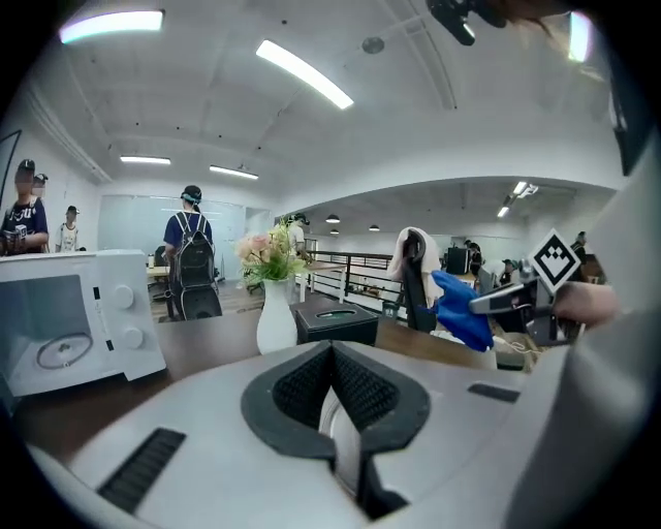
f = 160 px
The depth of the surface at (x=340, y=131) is 2872 millimetres.
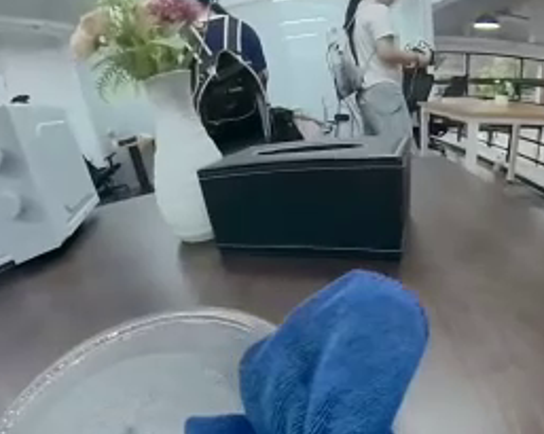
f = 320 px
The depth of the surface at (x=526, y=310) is 185 millimetres.
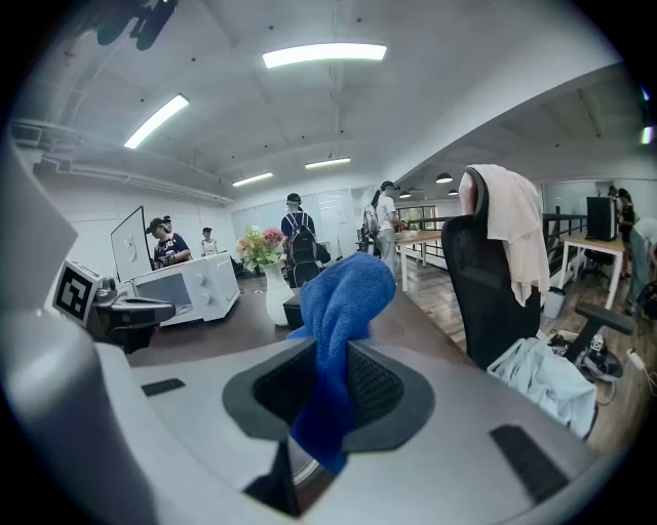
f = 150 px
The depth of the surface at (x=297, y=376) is 77 millimetres.
